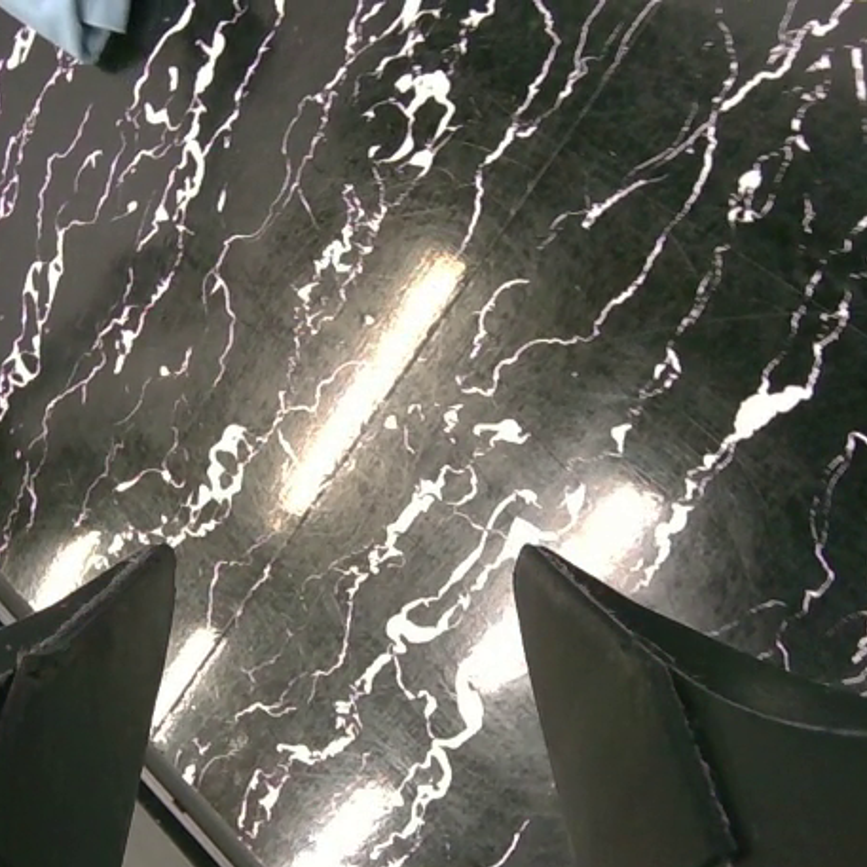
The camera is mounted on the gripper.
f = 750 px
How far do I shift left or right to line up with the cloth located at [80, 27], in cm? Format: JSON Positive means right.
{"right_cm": -13.6}
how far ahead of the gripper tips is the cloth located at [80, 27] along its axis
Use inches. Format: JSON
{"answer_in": 13.1}
